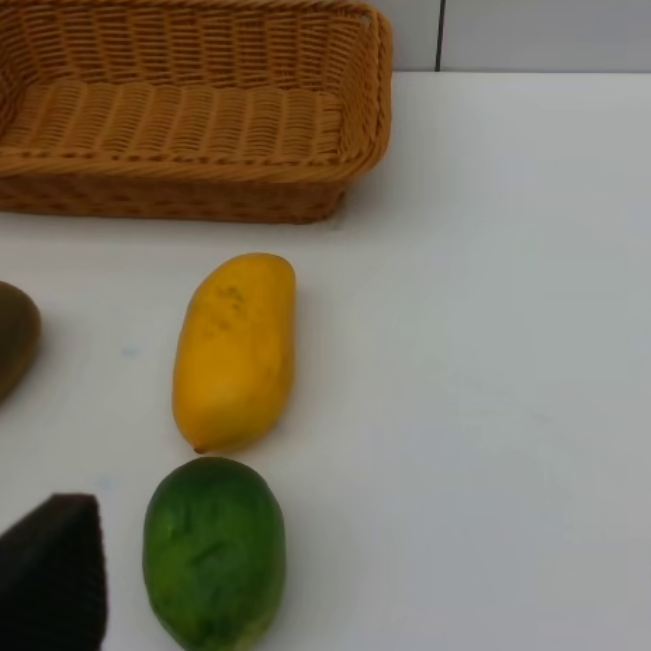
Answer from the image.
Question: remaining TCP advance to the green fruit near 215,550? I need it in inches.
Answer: 6.6 inches

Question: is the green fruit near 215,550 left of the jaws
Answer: Yes

